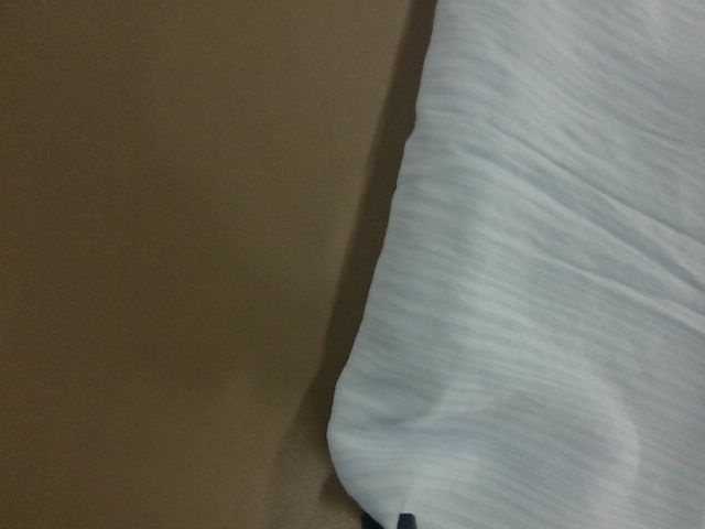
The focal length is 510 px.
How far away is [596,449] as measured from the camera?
18.3 cm

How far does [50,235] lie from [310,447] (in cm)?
10.3

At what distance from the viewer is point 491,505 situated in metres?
0.172

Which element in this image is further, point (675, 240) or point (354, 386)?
point (675, 240)

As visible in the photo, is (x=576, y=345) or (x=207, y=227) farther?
(x=576, y=345)

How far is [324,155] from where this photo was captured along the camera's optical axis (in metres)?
0.166

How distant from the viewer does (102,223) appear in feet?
0.503

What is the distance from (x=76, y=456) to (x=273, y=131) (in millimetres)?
116

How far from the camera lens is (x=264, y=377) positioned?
0.540 ft

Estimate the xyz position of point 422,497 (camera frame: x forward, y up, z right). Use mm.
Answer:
(161, -72, 22)

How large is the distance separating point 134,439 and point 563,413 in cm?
14.3

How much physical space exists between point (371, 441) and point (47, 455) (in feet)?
0.319

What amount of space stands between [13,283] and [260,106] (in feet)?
0.296

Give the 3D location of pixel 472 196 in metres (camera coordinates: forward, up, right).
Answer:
(0.163, 0.022, 0.038)

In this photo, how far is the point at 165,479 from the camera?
16.0 cm

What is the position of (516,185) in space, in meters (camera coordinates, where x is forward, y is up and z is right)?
(0.168, 0.027, 0.053)

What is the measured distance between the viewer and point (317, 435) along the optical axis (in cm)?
16.9

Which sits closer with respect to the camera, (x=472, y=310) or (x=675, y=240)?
(x=472, y=310)

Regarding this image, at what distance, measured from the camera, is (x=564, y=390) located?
18.0cm

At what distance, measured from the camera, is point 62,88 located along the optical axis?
0.150 m

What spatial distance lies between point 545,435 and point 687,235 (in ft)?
0.298
